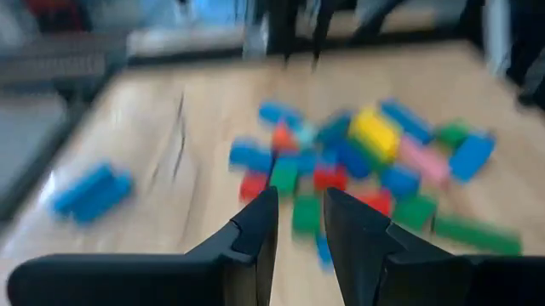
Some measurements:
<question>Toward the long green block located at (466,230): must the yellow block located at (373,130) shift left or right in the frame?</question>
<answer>Right</answer>
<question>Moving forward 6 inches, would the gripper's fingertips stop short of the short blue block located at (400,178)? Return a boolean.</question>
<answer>True</answer>
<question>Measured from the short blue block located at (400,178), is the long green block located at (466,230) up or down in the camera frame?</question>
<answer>Down</answer>
